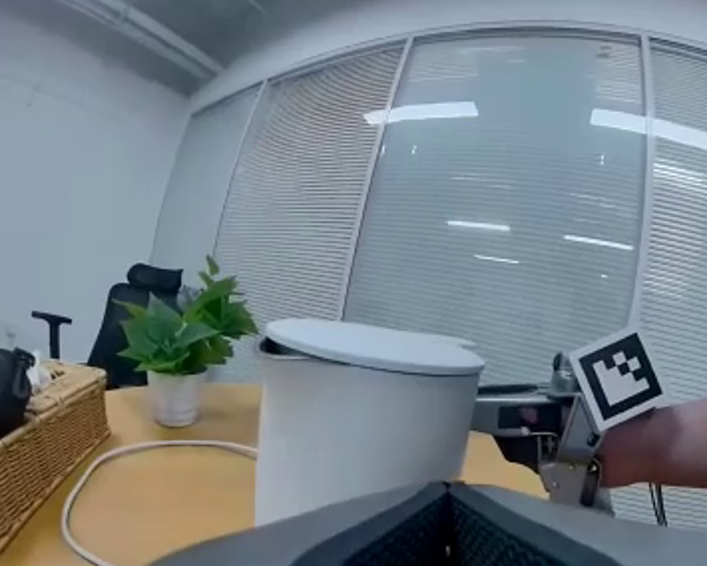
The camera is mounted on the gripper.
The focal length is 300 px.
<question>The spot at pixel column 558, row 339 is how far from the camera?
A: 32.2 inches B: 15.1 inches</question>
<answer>A</answer>
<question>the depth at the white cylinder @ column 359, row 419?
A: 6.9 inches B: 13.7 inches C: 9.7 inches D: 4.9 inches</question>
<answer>D</answer>
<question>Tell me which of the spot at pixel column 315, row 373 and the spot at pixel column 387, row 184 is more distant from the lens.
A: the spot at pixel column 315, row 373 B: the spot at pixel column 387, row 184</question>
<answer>B</answer>
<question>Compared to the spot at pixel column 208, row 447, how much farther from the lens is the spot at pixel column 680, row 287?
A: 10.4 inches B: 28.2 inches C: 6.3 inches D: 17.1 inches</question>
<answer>C</answer>
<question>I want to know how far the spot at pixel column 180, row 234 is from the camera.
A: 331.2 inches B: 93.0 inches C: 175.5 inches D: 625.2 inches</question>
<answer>B</answer>
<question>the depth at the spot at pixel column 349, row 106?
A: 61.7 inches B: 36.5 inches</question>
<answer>A</answer>
